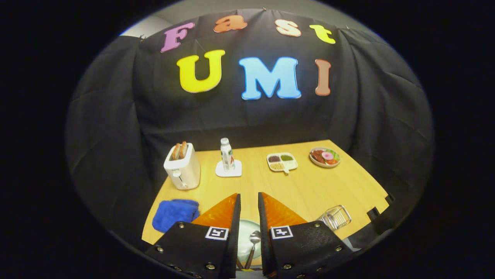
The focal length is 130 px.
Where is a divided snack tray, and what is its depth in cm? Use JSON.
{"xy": [282, 162], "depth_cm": 66.7}
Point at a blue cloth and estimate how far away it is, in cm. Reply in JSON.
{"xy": [174, 214], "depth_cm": 29.6}
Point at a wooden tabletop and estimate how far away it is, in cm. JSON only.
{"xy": [309, 185], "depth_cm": 49.8}
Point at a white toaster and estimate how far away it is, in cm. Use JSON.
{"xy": [182, 167], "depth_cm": 41.9}
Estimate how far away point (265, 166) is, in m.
0.658
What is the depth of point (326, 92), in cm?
69.8
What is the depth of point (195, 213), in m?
0.333
